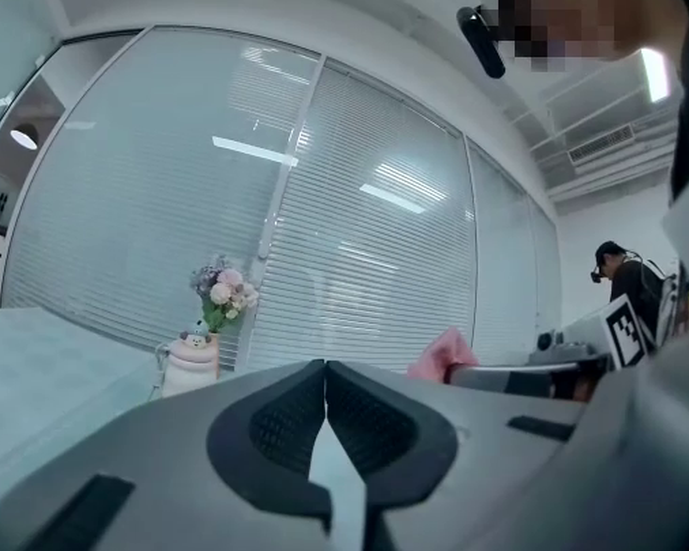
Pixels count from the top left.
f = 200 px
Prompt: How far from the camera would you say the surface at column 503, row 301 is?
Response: The camera is 119.6 cm from the surface at column 503, row 301.

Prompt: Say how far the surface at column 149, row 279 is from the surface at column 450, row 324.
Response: Best guess: 124.6 cm.

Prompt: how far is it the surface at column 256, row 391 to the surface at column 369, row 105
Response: Around 129.7 cm, point to point.

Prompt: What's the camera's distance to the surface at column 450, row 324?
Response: Around 96.9 cm.

